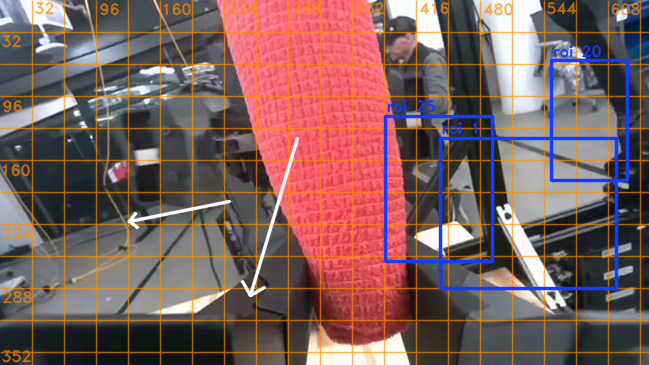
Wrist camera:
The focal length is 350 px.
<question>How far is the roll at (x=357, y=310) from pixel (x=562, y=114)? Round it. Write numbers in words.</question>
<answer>Four hundred seventy-four centimetres</answer>
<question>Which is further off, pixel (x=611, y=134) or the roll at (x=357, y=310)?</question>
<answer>Pixel (x=611, y=134)</answer>
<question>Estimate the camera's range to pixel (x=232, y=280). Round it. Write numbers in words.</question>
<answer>Two hundred forty-seven centimetres</answer>
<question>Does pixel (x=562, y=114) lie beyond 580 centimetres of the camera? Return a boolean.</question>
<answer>False</answer>
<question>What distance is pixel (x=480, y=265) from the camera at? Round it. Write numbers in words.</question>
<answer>Fifty-six centimetres</answer>
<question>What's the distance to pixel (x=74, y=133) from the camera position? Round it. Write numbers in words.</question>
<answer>Four hundred three centimetres</answer>
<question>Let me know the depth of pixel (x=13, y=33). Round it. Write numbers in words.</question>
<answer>Three hundred seventy-six centimetres</answer>
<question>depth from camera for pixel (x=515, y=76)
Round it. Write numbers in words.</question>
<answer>Three hundred ninety-four centimetres</answer>
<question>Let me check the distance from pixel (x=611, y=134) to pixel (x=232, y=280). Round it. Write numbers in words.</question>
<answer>Three hundred forty-three centimetres</answer>
